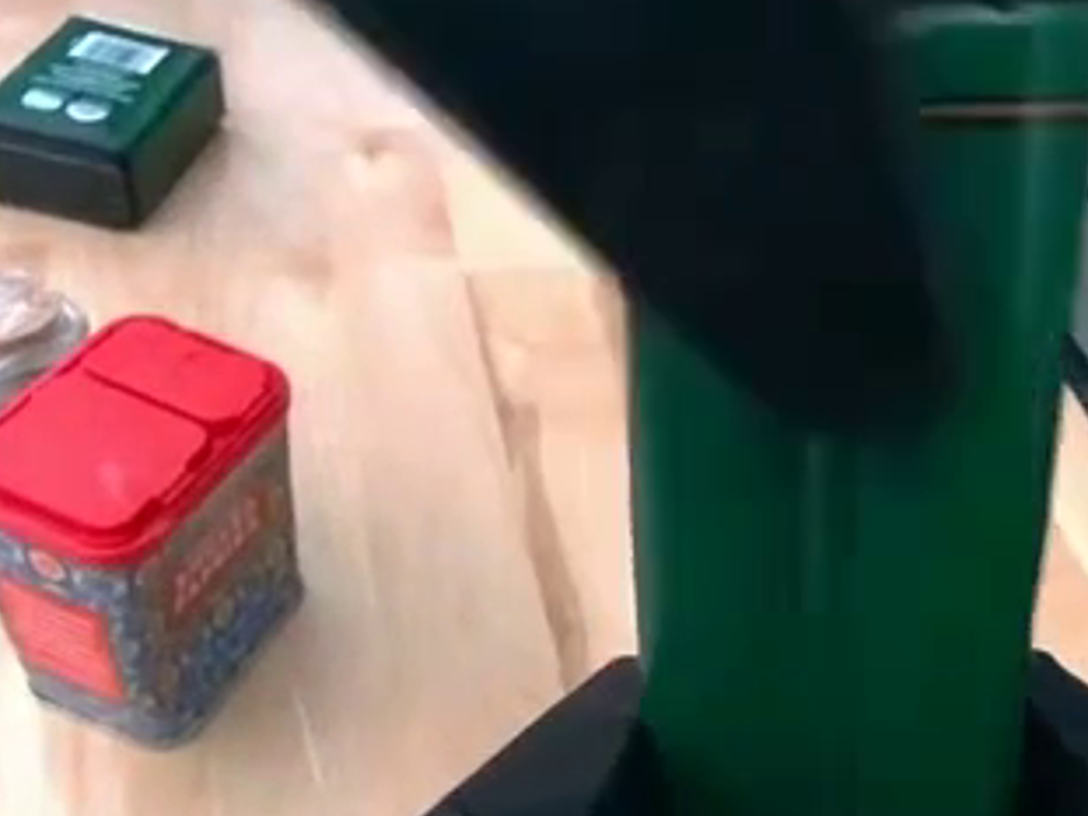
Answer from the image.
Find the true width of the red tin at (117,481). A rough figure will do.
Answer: around 8 centimetres
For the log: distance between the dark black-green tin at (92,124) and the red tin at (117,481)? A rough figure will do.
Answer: around 22 centimetres
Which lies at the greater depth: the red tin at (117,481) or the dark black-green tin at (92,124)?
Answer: the dark black-green tin
